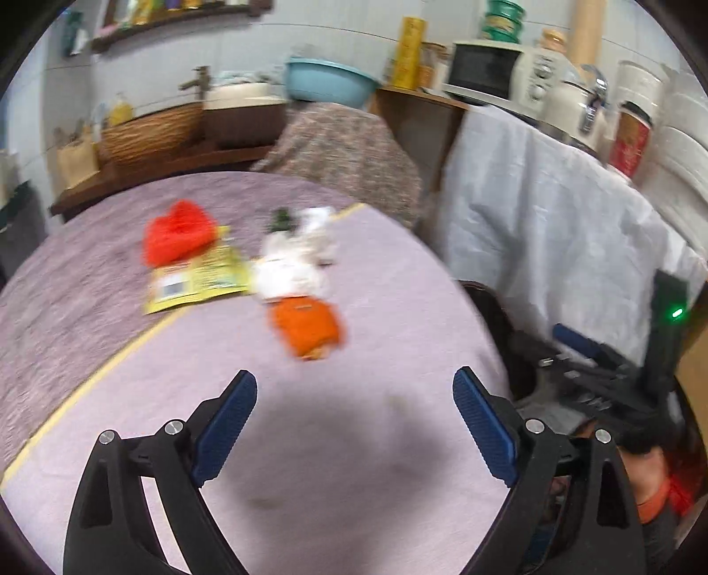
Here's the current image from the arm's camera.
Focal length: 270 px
[request] depth from camera for the bin at pixel (487, 301)
[reply] 56.0 cm
[request] Checking: how far is the yellow packet at pixel (199, 279) from my camera right now?
[reply] 22.9 cm
[request] Compute the depth of pixel (557, 134) in camera coordinates.
[reply] 39.3 cm
[request] Let me know the depth of pixel (155, 145).
[reply] 51.5 cm
[request] How far apart are the orange wrapper at pixel (308, 325) and the table at pixel (376, 442) in real space, point to point?
[reply] 10.0 cm
